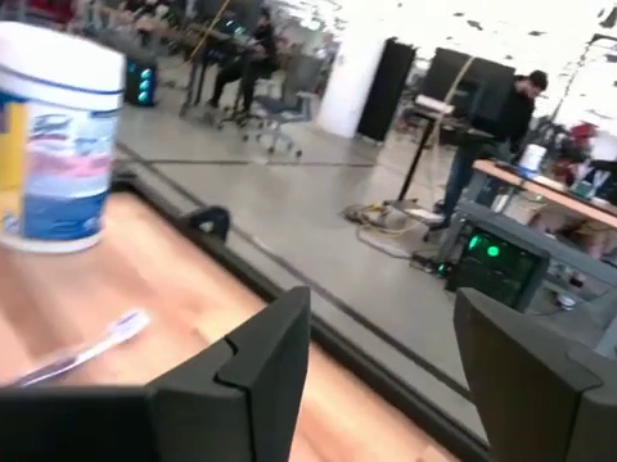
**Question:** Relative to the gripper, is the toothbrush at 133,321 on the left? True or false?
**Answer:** True

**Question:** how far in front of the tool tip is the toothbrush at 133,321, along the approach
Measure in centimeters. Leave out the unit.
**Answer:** 24.3

